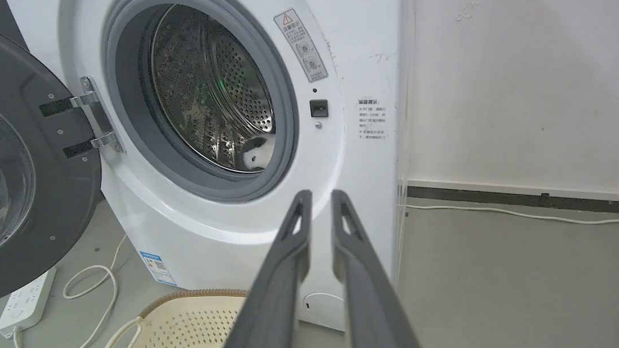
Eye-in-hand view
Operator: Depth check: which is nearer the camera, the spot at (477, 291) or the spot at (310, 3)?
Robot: the spot at (310, 3)
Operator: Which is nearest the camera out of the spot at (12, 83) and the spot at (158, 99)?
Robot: the spot at (12, 83)
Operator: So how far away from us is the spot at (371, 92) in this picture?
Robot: 29.9 cm
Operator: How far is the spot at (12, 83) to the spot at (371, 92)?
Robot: 51.5 cm
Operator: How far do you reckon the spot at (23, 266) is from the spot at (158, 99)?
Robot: 37.2 cm
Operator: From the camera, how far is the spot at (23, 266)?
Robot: 45.7 cm
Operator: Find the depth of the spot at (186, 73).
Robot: 53.8 cm
